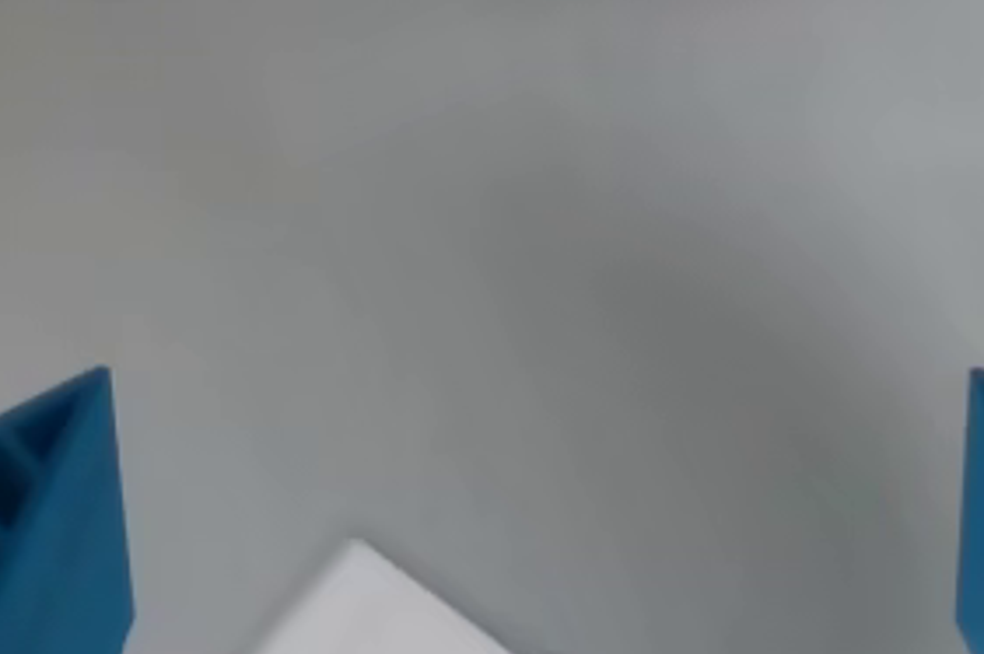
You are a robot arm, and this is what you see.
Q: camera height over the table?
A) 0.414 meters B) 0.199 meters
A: A)
